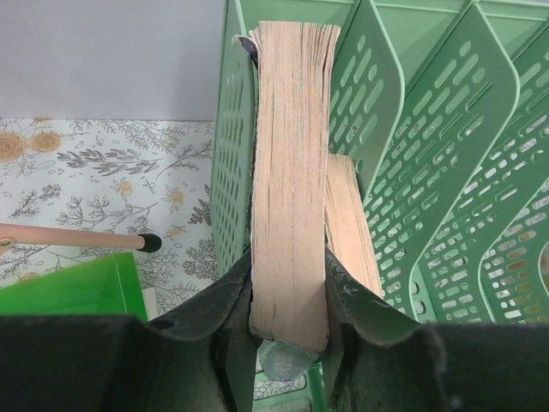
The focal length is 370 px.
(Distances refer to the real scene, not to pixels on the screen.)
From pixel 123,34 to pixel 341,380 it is 0.376 m.
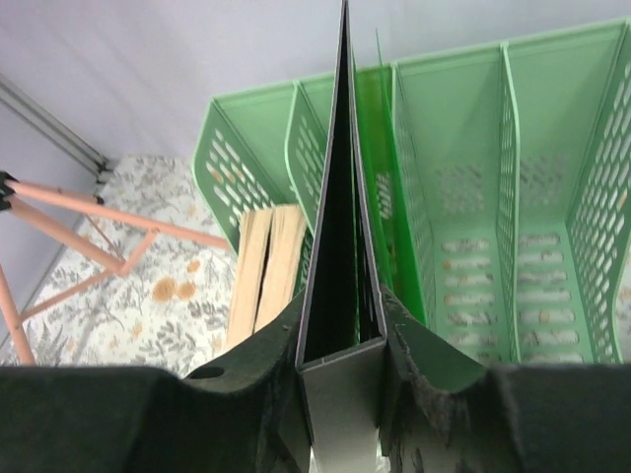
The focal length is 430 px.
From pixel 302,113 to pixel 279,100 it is 0.031 m.
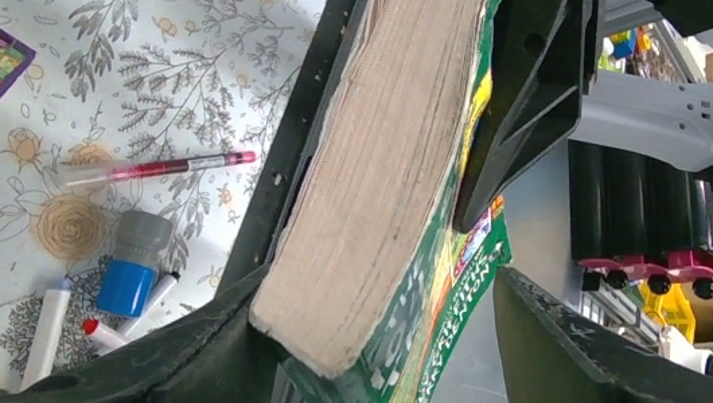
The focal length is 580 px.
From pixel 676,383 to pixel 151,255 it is 0.347 m.
